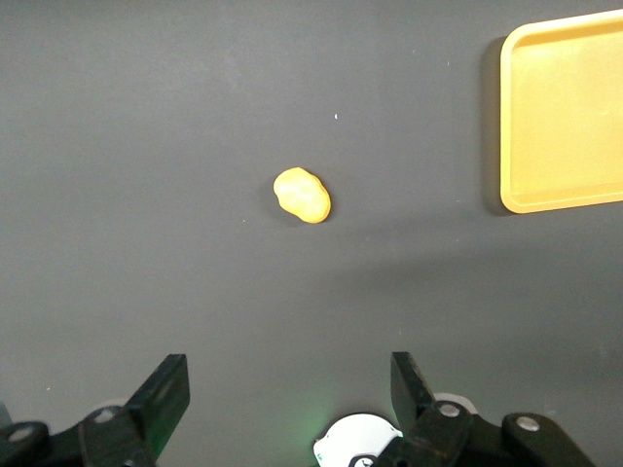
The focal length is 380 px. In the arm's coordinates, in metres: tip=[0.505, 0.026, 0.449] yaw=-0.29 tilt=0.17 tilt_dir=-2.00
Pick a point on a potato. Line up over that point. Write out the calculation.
Potato: pixel (303, 195)
Going straight down, the gripper lands at: (314, 208)
Gap right in the picture ≈ -0.015 m
Gap up in the picture ≈ 0.020 m
Picture right, in the arm's axes = (cos(yaw), sin(yaw)) = (cos(-0.29), sin(-0.29)) = (0.958, -0.286)
Picture up, in the arm's axes = (-sin(yaw), cos(yaw)) = (0.286, 0.958)
Move = gap right × picture right + gap up × picture up = -0.015 × (0.958, -0.286) + 0.020 × (0.286, 0.958) = (-0.009, 0.023) m
Goal = tip + move = (0.505, 0.026) + (-0.009, 0.023) = (0.496, 0.049) m
Length of the move = √((-0.009)² + 0.023²) = 0.025 m
Lined up before the move (within 0.02 m)? 0.025 ≥ 0.02, so no
